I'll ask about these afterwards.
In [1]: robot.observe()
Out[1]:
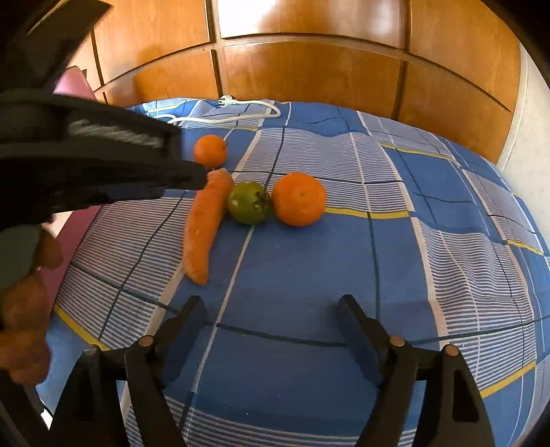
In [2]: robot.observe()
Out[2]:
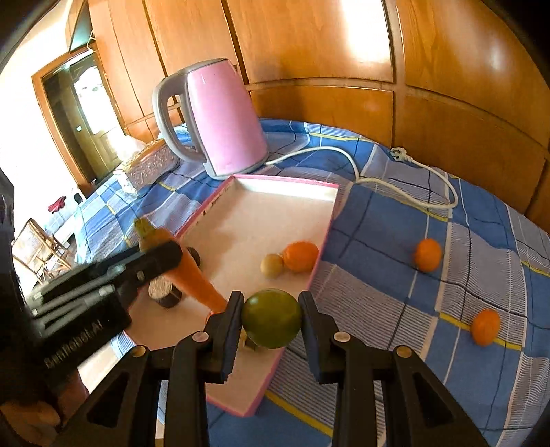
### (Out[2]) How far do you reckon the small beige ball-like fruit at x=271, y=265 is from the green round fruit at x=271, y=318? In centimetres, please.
12.6 centimeters

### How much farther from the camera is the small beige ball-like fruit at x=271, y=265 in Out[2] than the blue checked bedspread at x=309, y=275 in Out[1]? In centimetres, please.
9.3 centimeters

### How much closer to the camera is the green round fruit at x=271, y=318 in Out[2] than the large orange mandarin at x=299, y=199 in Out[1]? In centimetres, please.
4.3 centimeters

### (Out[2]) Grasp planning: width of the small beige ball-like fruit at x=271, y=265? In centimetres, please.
2.6 centimeters

